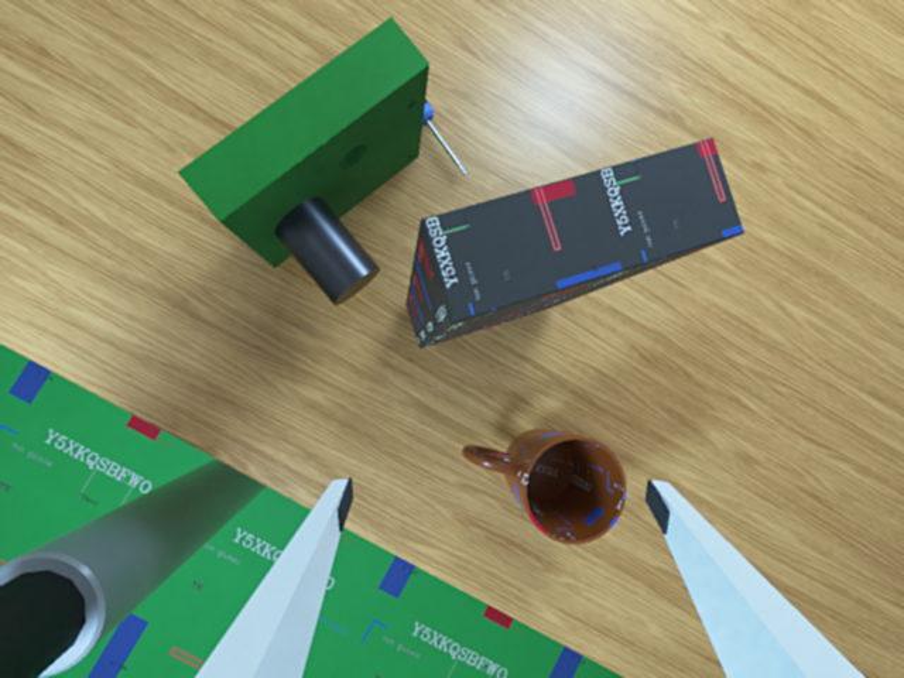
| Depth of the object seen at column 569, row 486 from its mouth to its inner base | 8.7 cm |
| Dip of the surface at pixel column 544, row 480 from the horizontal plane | 0 deg |
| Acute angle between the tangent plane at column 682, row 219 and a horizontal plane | 0 deg |
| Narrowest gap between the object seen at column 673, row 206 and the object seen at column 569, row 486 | 8.2 cm |
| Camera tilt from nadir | 7 deg |
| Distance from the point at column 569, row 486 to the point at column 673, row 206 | 29.8 cm |
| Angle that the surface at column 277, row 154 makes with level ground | 0 deg |
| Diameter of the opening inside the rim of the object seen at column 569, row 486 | 6.9 cm |
